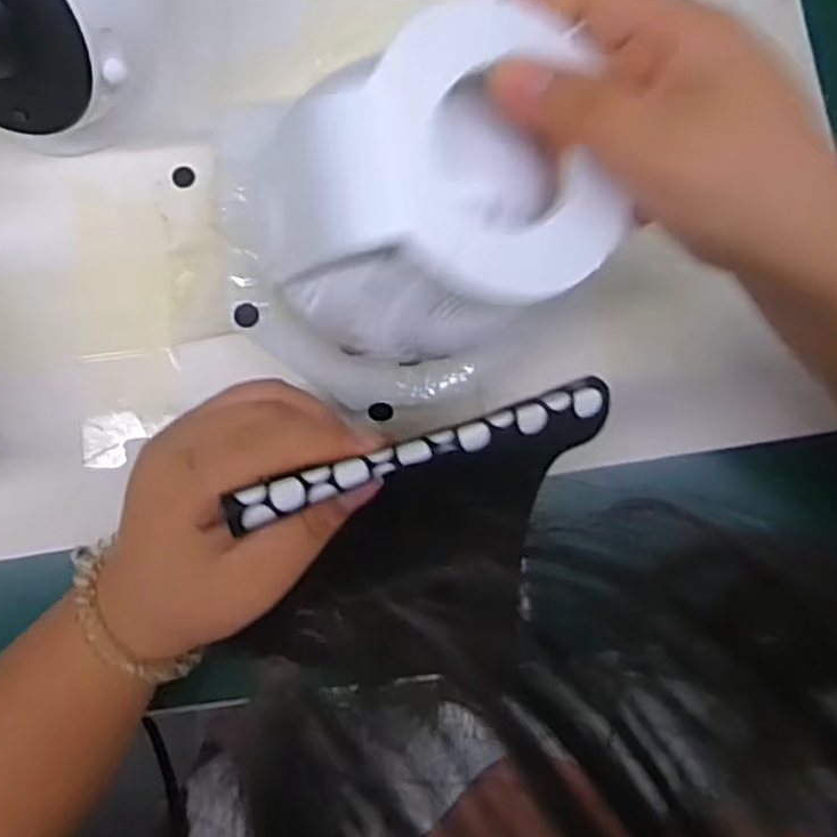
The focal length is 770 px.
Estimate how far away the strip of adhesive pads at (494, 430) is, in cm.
22.9
